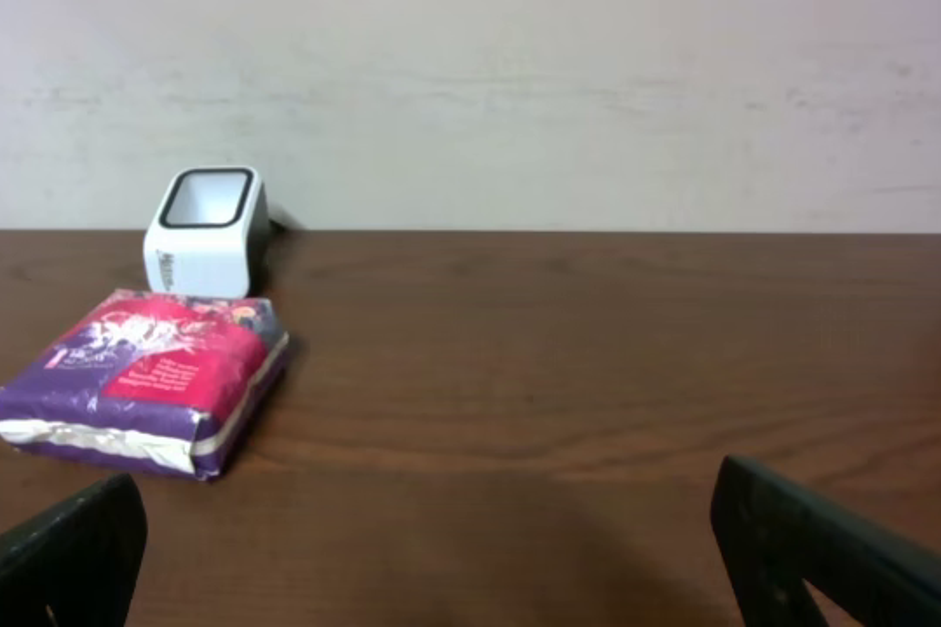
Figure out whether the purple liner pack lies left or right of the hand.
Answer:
left
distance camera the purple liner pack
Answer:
29.7 cm
